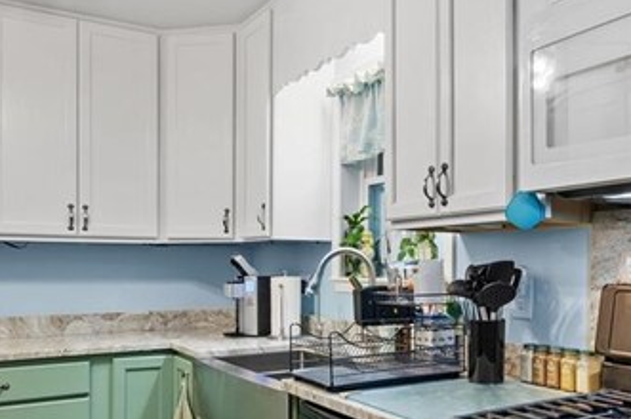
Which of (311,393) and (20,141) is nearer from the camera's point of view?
(311,393)

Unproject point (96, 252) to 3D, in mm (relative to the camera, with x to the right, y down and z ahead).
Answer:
(-1135, 241, 3548)

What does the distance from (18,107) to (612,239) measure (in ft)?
8.89

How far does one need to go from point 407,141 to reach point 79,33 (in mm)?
2055

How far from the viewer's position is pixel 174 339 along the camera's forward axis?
10.2ft

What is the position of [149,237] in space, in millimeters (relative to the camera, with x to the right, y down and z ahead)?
(-824, 153, 3386)

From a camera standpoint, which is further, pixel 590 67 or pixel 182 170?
pixel 182 170

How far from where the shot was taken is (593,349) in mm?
1565

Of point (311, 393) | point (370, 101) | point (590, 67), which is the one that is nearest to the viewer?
point (590, 67)

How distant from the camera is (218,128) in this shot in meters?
3.43

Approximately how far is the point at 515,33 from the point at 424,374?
0.97 metres

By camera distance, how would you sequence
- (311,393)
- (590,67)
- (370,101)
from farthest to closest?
(370,101), (311,393), (590,67)

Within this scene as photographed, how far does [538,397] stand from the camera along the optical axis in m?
1.51

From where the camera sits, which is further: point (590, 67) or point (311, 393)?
point (311, 393)

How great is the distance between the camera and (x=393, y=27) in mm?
2043

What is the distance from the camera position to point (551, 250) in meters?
1.76

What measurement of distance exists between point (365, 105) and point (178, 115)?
1.06 metres

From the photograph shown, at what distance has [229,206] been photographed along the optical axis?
3.39 m

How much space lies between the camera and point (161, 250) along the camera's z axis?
12.1 feet

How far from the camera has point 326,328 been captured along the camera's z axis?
2.99m

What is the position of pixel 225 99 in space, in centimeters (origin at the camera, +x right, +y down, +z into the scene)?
(-44, -55, 343)

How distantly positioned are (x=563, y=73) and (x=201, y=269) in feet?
9.13

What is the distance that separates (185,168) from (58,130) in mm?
590
